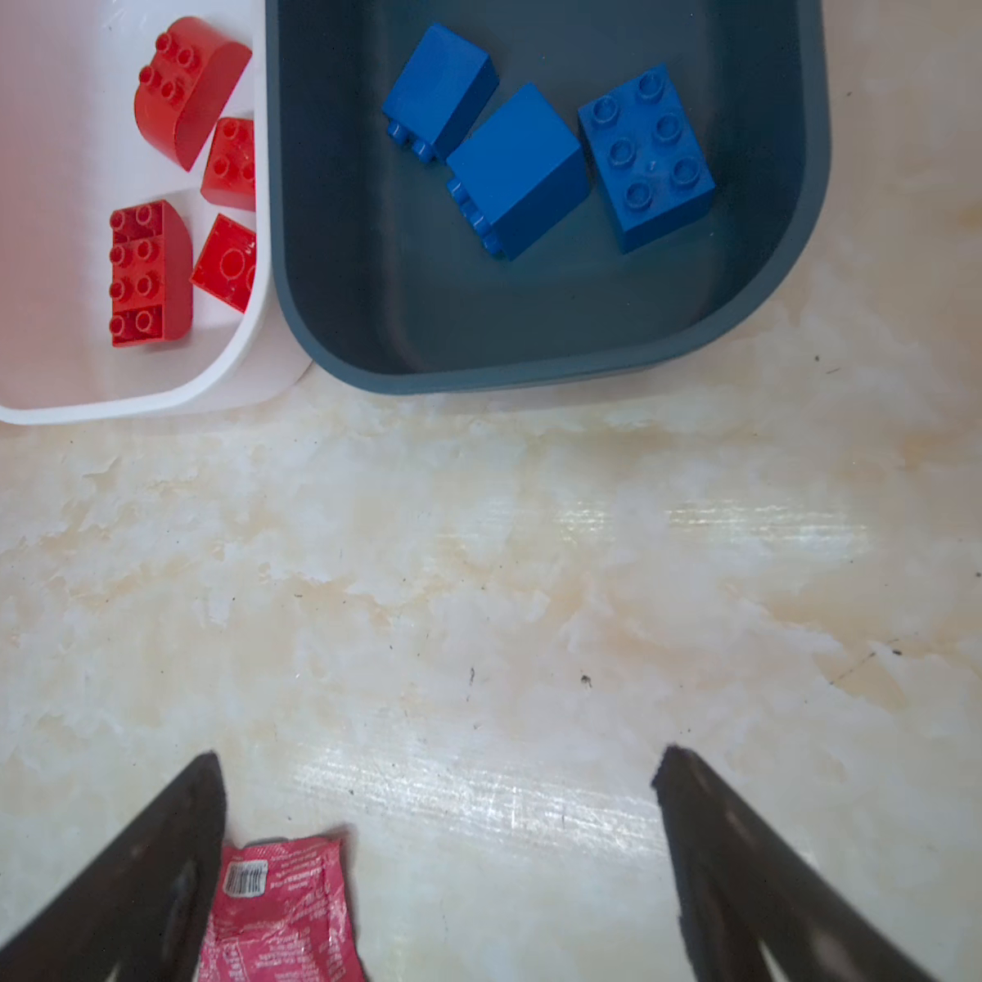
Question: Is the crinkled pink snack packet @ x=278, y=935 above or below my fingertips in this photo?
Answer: below

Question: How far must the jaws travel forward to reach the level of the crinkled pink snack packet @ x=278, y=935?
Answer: 6.0 centimeters

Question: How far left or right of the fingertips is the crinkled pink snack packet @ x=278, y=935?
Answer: 6.6 centimeters to the left

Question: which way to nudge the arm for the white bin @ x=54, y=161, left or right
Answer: left

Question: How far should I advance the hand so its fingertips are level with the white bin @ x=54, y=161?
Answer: 26.1 centimeters

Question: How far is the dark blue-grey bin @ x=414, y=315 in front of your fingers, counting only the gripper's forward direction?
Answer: 17.9 centimeters

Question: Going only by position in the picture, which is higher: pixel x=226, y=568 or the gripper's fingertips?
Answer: pixel x=226, y=568

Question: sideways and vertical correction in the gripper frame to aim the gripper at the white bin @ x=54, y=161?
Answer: 19.6 centimeters to the left, 9.3 centimeters up

